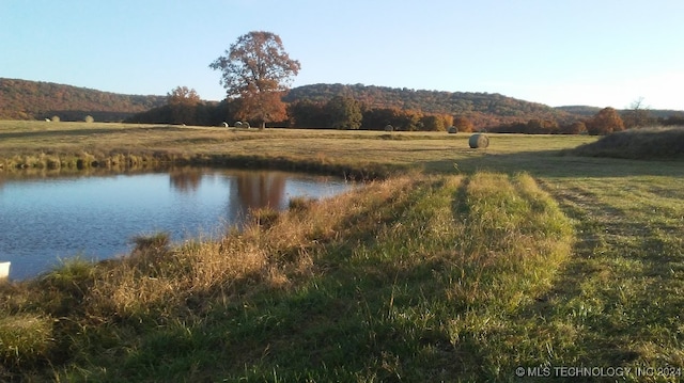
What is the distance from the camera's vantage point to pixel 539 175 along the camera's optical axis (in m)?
19.8

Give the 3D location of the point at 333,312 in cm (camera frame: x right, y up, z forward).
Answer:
(-9, -136, 558)

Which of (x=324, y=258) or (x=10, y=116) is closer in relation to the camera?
(x=324, y=258)

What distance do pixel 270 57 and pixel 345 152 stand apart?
18.1m

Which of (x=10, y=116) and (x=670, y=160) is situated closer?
(x=670, y=160)

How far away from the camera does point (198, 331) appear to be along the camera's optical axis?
5.46 meters

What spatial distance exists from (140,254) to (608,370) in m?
8.18

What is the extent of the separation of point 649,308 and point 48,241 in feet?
39.8

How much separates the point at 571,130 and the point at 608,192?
55258 millimetres

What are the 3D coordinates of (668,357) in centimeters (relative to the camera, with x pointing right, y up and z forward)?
(253, -129, 384)

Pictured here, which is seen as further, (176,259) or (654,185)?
(654,185)

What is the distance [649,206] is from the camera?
36.1ft

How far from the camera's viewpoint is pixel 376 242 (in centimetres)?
845

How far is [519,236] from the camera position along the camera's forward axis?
7719 mm

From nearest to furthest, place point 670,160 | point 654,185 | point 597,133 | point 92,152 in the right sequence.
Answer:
point 654,185 → point 670,160 → point 92,152 → point 597,133

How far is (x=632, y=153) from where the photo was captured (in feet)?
93.4

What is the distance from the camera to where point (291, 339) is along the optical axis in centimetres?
507

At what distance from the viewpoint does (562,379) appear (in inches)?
148

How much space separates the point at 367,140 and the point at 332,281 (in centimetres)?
3787

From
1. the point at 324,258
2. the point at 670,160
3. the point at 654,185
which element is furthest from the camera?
the point at 670,160

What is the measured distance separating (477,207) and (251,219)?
6.38m

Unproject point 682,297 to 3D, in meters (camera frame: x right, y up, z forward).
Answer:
(3.46, -1.07, 5.03)

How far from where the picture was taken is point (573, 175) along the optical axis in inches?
771
